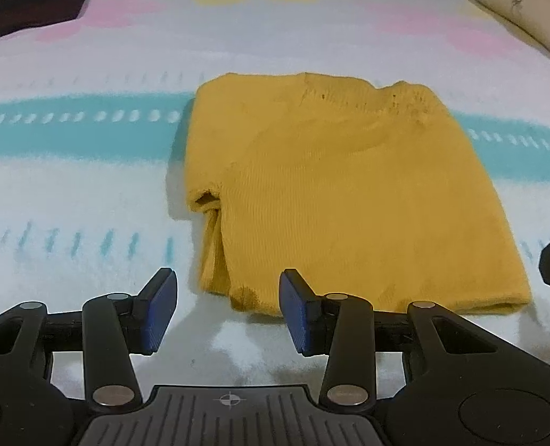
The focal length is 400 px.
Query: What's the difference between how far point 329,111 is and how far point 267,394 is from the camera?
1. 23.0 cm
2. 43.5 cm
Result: 1
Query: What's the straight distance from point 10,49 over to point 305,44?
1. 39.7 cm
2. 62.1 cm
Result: 1
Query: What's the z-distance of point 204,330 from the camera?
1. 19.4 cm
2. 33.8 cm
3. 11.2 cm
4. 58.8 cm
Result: 1
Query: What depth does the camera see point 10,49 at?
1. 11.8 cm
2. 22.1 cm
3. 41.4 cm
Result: 3
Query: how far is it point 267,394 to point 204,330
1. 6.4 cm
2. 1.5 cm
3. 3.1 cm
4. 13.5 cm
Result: 4
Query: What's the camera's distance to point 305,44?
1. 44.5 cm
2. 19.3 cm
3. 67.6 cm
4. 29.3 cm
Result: 1
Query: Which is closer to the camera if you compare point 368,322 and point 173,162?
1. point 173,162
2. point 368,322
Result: 2
